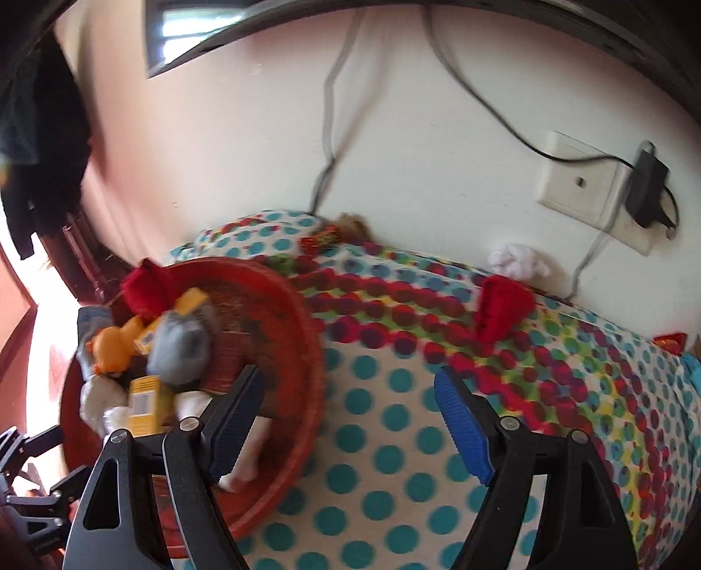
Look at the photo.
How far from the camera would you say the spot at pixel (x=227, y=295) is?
305 mm.

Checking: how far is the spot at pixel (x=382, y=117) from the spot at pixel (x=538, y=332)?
301 mm.

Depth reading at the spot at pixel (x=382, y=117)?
253 mm.

